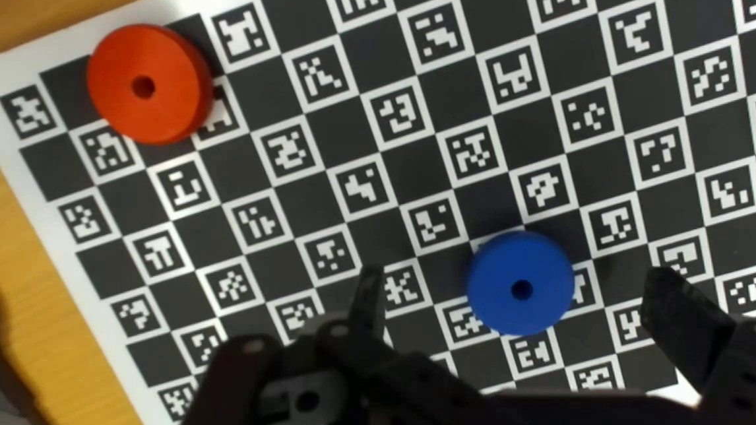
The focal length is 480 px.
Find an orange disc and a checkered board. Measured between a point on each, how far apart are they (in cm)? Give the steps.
Orange disc: at (151, 107), depth ≈ 15.4 cm
Checkered board: at (284, 193), depth ≈ 17.1 cm
Difference in the image plane ≈ 4.6 cm
Depth difference = 17.1 − 15.4 = 1.7 cm
Total distance = √(difference in the image plane² + depth difference²) = √(4.6² + 1.7²) = 4.9 cm
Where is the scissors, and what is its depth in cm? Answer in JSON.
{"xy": [14, 424], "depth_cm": 21.2}
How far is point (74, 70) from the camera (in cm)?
16.1
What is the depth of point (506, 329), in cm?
17.2
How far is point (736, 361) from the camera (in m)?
0.096
